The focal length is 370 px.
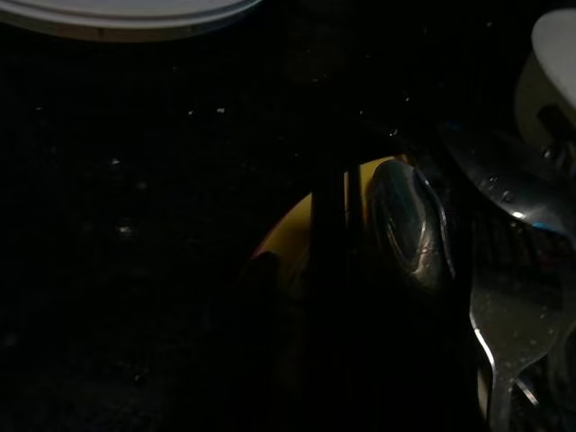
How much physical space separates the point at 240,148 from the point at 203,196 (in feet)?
0.102

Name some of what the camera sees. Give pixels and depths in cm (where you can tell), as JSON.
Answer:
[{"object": "spoon", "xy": [409, 226]}, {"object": "fork", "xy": [504, 315], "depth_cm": 9.0}]

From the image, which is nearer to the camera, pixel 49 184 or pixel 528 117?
pixel 49 184

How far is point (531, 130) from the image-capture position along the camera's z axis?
0.184 meters

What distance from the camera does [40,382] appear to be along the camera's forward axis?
0.341ft

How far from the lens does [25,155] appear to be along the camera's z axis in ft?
0.459

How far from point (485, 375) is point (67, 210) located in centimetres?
13.9

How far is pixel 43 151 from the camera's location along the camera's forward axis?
142 millimetres

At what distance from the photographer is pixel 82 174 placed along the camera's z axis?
0.460ft

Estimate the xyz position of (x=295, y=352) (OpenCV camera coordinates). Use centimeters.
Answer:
(0.1, 2.8, 7.4)

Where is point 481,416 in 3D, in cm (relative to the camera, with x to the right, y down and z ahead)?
(4.0, 4.3, 7.7)

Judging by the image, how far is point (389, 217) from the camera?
0.340 feet

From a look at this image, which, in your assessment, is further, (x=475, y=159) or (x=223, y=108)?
(x=223, y=108)

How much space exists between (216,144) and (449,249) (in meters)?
0.106

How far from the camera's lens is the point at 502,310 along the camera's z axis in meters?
0.090

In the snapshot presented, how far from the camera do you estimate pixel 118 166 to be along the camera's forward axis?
145mm

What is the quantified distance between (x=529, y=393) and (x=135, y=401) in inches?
4.08
